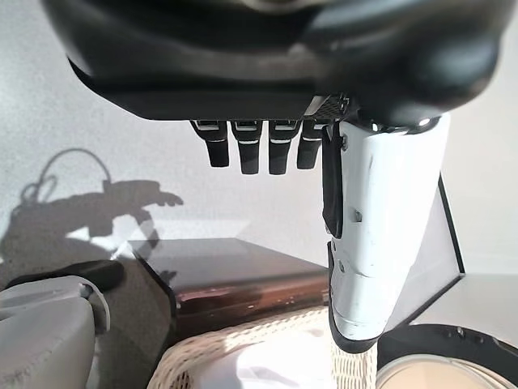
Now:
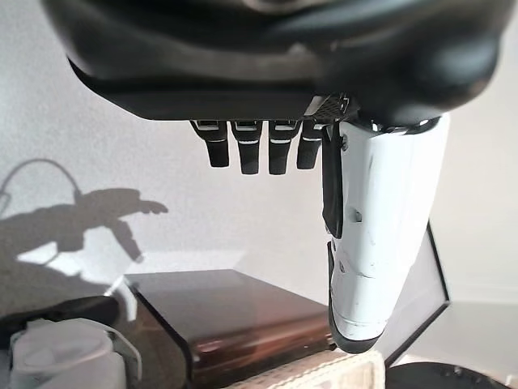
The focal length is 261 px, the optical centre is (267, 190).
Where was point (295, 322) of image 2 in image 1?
[288, 278]
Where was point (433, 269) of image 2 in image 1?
[447, 241]
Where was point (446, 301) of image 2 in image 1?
[460, 274]
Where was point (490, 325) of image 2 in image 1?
[506, 295]
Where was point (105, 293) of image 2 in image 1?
[111, 258]
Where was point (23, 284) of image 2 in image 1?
[32, 248]
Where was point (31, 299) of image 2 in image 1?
[40, 262]
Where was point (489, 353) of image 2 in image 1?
[501, 322]
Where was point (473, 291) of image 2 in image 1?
[489, 263]
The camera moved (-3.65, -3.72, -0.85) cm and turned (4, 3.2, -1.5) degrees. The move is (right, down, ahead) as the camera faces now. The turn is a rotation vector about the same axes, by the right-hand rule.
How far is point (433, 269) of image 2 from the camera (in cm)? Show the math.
In image 1: (447, 241)
Lens distortion: small
Without the rotation = (447, 241) rotated by (-4, -3.2, 1.5) degrees = (427, 262)
Shift in y = 262 - 269 = -7 px, too small to triangulate
Estimated depth ~ 147.2 cm
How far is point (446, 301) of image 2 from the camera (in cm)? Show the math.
In image 1: (460, 274)
Lens distortion: small
Without the rotation = (460, 274) rotated by (-4, -3.2, 1.5) degrees = (440, 296)
Shift in x = 440 - 446 = -6 px, too small to triangulate
Estimated depth ~ 149.9 cm
